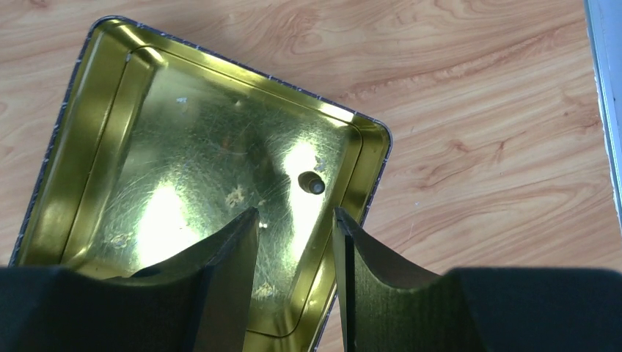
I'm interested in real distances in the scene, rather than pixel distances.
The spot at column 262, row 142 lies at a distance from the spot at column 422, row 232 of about 14.6 centimetres.
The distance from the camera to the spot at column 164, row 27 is 20.8 centimetres.
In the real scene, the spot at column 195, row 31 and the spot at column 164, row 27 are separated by 2.0 centimetres, point to point.
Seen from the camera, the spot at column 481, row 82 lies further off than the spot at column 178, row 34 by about 4.3 centimetres.
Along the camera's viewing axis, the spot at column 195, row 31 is 21.2 centimetres out.
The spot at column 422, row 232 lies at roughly 25.5 centimetres from the camera.
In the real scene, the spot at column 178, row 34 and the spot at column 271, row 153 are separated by 10.0 centimetres, point to point.
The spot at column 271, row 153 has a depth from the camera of 22.6 centimetres.
